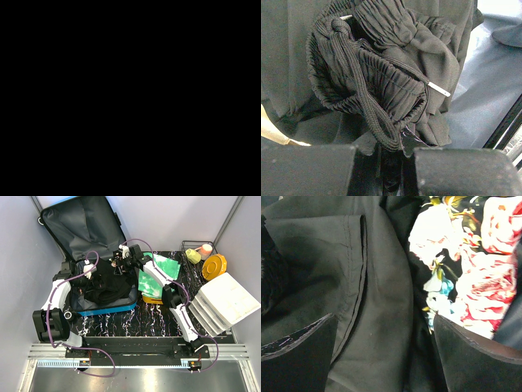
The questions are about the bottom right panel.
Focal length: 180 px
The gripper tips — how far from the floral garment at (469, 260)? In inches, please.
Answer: Close to 3 in.
